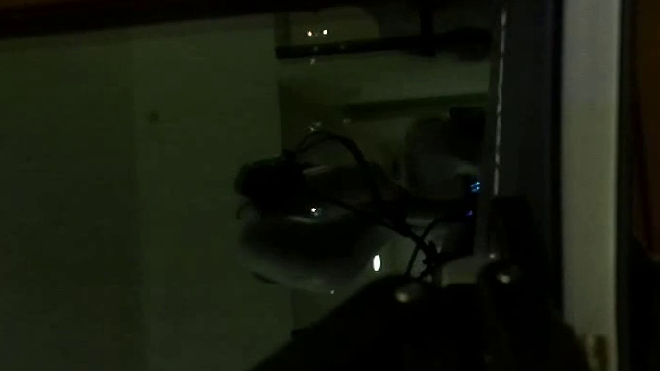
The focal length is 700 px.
What is the true 3D distance from the point at (624, 87) to the point at (175, 77), in m?
=> 4.31
What is the true 3D distance from the point at (144, 259) to the point at (469, 165), in m?
=> 3.18
What is the true 3D distance from the point at (243, 94) to the point at (625, 25), in m?
=> 4.18
Which one is less deep in the scene, the point at (243, 94) or the point at (625, 25)?
=> point at (625, 25)
Where along the depth axis is the point at (144, 259), counting from the camera, in m?
=> 4.20
